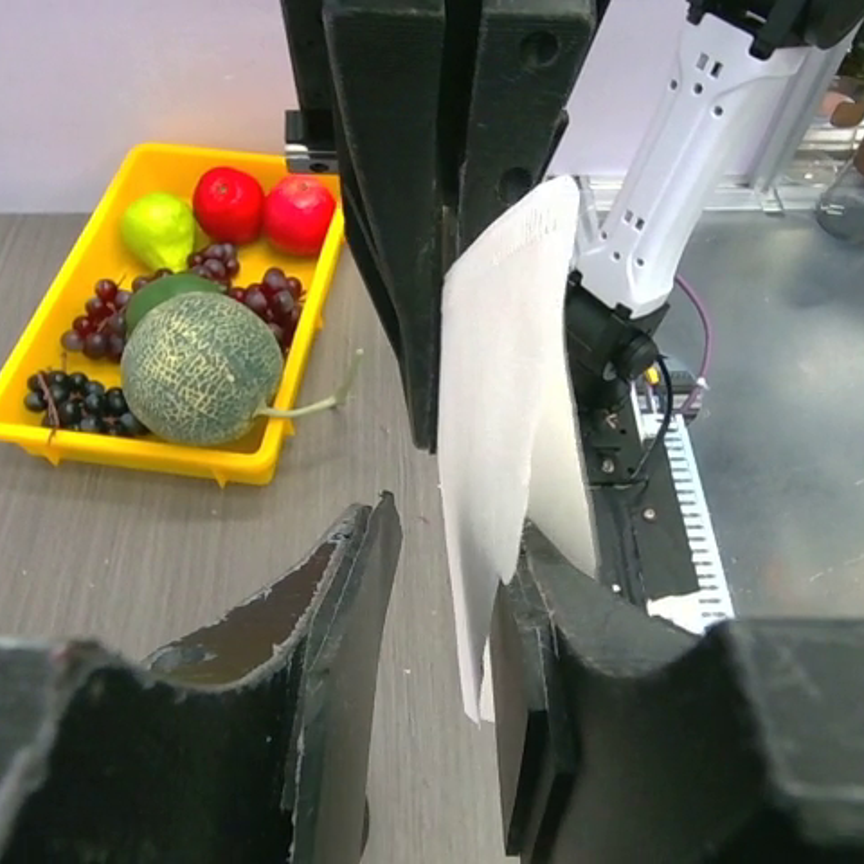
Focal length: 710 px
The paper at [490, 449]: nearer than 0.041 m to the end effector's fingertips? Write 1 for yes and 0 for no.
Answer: 1
